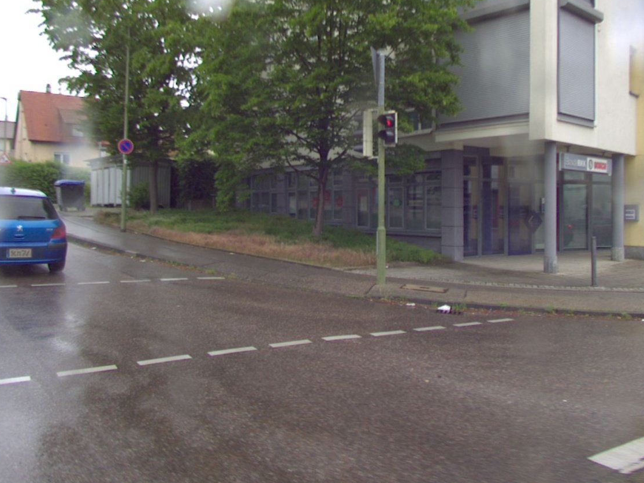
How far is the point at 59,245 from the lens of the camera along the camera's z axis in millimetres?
9197

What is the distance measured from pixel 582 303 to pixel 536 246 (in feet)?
28.3

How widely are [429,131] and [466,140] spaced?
4.53ft

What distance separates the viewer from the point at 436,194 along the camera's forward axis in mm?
16074

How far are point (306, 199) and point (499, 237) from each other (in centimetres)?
713

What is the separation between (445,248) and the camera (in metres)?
15.4

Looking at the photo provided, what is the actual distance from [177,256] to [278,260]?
2.25 metres

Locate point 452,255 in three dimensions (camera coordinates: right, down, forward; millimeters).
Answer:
(3420, 342, 15193)

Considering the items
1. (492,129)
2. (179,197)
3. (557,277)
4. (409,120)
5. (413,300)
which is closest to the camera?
(413,300)

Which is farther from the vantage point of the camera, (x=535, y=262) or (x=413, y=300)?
(x=535, y=262)

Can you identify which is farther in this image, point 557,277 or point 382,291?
point 557,277

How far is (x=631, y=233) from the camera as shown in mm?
16636

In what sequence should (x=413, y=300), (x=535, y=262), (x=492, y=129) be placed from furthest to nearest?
(x=535, y=262) > (x=492, y=129) > (x=413, y=300)

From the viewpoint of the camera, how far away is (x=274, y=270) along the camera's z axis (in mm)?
11765

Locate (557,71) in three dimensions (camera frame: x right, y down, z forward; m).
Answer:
(5.24, -3.67, 12.67)

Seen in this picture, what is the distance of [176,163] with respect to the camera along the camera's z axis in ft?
82.9

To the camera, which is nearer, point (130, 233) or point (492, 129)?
point (492, 129)

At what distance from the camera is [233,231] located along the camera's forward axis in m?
15.9

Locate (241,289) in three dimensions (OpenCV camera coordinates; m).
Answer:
(-1.38, 0.78, 9.84)

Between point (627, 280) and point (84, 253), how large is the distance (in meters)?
10.6

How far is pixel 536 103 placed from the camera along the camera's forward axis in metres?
12.6

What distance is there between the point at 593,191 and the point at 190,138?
12.4m

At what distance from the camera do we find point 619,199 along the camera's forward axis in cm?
1586
